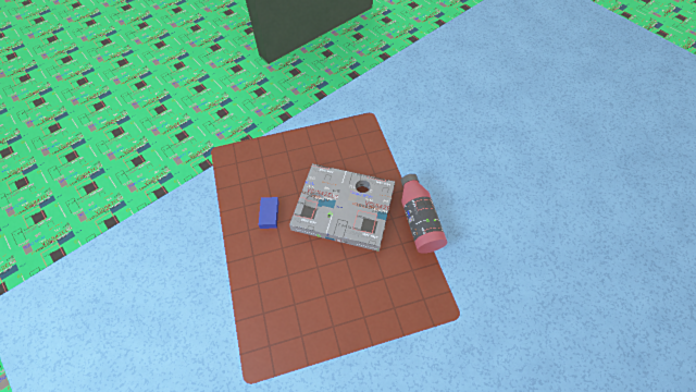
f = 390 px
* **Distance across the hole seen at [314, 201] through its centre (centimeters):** 3.4cm
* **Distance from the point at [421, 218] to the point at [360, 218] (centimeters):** 10.2cm
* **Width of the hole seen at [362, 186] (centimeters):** 2.7cm
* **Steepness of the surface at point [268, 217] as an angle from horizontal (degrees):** 0 deg
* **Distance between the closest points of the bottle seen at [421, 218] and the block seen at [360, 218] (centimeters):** 1.0cm
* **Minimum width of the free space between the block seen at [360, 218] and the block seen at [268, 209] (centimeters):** 2.5cm
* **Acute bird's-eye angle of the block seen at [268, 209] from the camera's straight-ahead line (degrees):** 1 deg
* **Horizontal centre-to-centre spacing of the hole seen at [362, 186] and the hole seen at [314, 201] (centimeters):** 8.9cm
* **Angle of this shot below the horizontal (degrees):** 60 deg
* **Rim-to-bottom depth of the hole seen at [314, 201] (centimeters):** 0.6cm
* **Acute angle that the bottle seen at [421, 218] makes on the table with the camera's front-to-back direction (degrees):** 12 deg
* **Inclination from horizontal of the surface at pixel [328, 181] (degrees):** 0 deg
